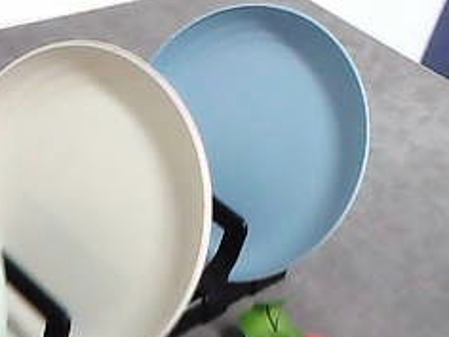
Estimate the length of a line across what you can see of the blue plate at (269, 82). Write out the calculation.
Real span ~ 18.5 cm
Edges: (234, 8), (319, 243)
Span in the image = sqrt((319 - 234)**2 + (243 - 8)**2) = 250 px
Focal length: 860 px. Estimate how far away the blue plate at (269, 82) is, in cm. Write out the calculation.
Depth = focal length * real span / span in the image = 860 * 18.5 / 250 = 63.6 cm
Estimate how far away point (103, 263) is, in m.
0.526
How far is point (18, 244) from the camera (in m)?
0.554
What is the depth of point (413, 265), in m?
0.719
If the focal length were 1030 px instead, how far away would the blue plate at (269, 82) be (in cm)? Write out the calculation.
Depth = focal length * real span / span in the image = 1030 * 18.5 / 250 = 76.2 cm
